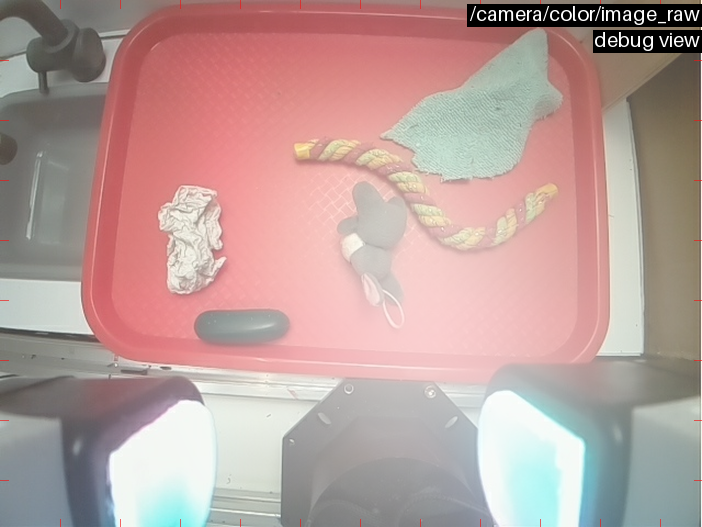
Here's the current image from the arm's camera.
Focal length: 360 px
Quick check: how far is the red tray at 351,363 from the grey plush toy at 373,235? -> About 9.7 centimeters.
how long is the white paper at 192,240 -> 7.7 centimeters or so.
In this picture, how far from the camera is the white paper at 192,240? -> I'd say 25.4 centimeters.
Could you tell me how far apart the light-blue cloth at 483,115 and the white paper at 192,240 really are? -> Just about 24.6 centimeters.
